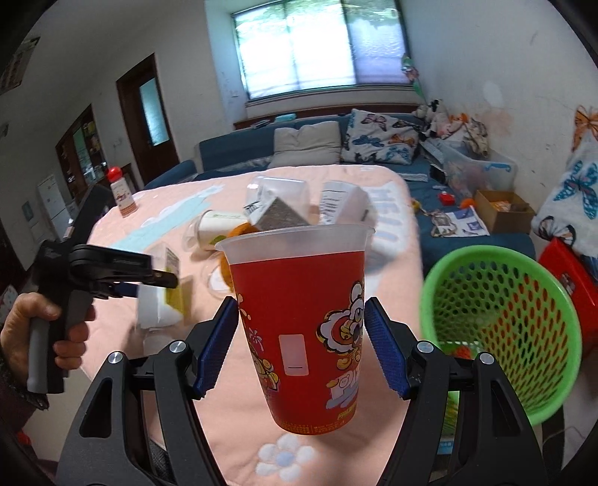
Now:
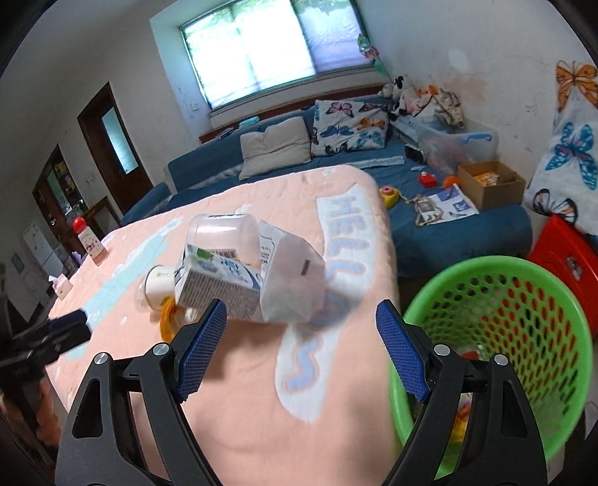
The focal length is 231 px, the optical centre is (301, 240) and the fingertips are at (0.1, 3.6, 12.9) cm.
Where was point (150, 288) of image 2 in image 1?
[204, 226]
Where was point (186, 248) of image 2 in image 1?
[265, 188]
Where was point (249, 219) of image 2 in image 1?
[306, 187]
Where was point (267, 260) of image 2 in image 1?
[333, 209]
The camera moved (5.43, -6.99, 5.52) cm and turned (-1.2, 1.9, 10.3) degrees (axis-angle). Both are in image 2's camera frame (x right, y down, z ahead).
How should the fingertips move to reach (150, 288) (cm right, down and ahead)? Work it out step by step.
Match in image 1: (204, 226)
Lens distortion: too large to triangulate
Estimated depth ≈ 27.5 cm
Right of the camera ≈ -21.9 cm
Down from the camera ≈ 6.9 cm
Offset = (right, down, depth) − fingertips = (-21.9, 6.9, 27.5) − (0.1, 3.6, 12.9) = (-22.0, 3.3, 14.6) cm
If I closed now, would that point be between the fingertips? no
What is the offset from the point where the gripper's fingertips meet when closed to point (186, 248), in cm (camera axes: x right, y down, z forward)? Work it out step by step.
Match in image 1: (265, 188)
Lens distortion: too large to triangulate
Estimated depth ≈ 22.3 cm
Right of the camera ≈ -12.2 cm
Down from the camera ≈ 0.7 cm
Offset = (right, down, depth) − fingertips = (-12.2, 0.7, 22.3) − (0.1, 3.6, 12.9) = (-12.3, -2.9, 9.4) cm
If I closed now, would that point be between the fingertips? no
